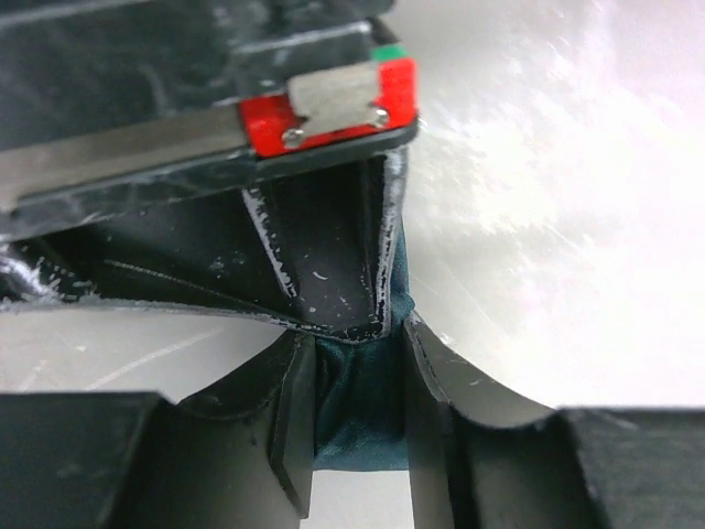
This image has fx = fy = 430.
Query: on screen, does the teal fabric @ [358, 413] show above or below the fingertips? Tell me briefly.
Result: In the shot, the teal fabric @ [358, 413] is below the fingertips.
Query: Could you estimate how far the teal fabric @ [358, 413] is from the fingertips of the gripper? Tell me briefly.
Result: Roughly 3.5 centimetres.
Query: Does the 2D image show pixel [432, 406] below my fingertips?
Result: Yes.
